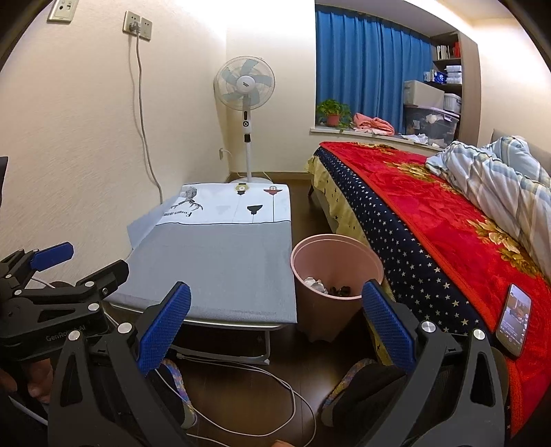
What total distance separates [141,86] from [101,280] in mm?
698

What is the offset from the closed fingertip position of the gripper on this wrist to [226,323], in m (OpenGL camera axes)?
(-0.094, -0.147, -0.233)

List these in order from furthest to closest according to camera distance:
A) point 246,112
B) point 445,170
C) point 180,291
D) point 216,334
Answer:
point 246,112 > point 445,170 > point 216,334 > point 180,291

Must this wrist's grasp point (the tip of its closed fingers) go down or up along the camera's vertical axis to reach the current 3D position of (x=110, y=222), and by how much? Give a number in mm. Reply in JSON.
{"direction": "up", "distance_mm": 46}

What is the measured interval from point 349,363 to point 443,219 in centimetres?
50.4

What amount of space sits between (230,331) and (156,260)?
1.134 feet

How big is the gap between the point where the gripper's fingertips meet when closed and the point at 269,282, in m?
0.333

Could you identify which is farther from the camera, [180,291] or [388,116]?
[388,116]

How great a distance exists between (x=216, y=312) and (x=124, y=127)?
0.563 meters

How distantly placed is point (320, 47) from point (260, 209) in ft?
7.613

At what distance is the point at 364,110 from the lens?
212.1cm

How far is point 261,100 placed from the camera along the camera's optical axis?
4.516ft

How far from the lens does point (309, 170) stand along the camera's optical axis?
4.907 feet

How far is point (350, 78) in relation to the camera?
77.25 inches

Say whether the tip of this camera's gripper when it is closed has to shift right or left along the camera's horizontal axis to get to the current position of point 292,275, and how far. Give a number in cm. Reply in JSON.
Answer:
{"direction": "right", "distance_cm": 3.7}

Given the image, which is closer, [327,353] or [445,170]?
[327,353]

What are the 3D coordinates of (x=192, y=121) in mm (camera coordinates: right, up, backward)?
(-437, 548, -958)

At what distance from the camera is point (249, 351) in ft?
1.921

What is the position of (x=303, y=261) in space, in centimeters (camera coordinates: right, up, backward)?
(8.3, -10.6, -61.8)

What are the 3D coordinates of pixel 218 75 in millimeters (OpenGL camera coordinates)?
(-403, 1060, -1177)

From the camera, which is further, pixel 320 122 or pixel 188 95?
pixel 320 122

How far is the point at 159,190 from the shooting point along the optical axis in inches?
27.93

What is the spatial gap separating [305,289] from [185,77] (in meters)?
1.052

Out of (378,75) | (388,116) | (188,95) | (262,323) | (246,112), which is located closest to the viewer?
(262,323)

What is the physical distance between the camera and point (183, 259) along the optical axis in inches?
20.27

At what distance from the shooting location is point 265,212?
72.2cm

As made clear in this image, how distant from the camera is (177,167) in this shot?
0.852 m
